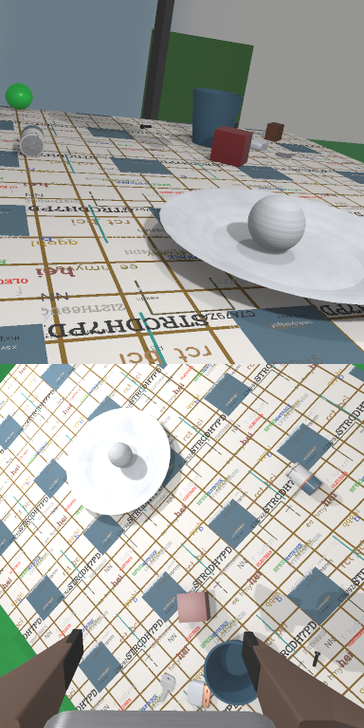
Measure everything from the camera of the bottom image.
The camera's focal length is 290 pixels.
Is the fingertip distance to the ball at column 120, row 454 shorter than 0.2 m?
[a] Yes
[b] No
[b] No
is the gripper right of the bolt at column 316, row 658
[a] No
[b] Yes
[a] No
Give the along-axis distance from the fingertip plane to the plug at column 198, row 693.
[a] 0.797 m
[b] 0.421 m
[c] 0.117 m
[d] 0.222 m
[d] 0.222 m
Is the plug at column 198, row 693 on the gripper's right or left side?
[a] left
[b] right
[b] right
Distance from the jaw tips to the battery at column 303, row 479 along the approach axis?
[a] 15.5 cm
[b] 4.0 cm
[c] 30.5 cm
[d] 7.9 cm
[c] 30.5 cm
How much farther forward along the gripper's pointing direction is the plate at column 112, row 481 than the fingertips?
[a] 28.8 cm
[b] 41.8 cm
[b] 41.8 cm
